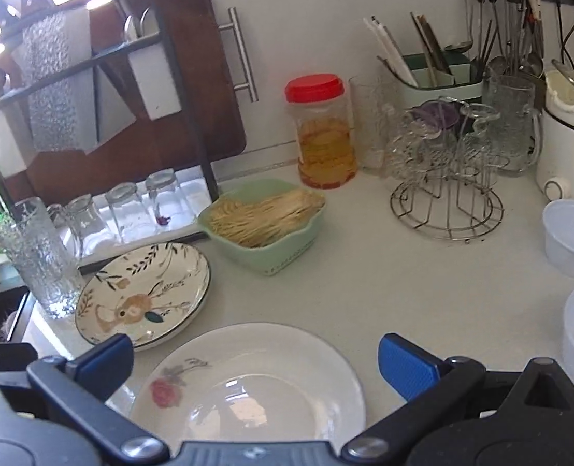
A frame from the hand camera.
Where along the depth axis is the point at [417, 241], counting from the camera in mm? -> Close to 473 millimeters.
Judging from the image, how far is the point at [88, 43] from the point at [353, 97] in mm? -> roughly 390 millimeters
the depth at the point at [158, 31] in mm? -> Roughly 385 millimeters from the viewpoint.
Does the camera see the point at [397, 87] from a shorter distance than the point at [88, 43]? Answer yes or no. -> no
